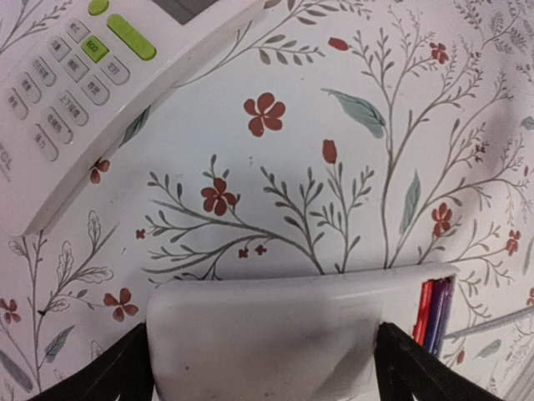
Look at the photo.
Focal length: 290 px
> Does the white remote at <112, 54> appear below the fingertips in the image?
Nope
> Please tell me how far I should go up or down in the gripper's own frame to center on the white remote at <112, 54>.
0.10 m up
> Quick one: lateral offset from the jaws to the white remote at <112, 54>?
0.05 m left
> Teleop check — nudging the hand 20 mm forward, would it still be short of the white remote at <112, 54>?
Yep
